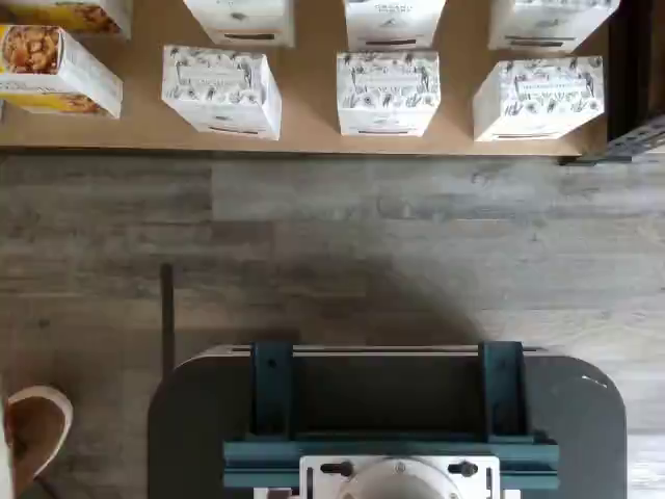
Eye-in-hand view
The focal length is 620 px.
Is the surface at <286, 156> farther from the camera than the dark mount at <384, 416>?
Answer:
yes
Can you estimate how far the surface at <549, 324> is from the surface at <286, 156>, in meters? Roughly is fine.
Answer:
0.49 meters
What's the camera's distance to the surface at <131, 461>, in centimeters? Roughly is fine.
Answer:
101 centimeters
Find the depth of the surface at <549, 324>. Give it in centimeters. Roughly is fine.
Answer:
99 centimeters
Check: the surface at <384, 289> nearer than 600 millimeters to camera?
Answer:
no
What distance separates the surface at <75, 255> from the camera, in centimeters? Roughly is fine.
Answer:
102 centimeters
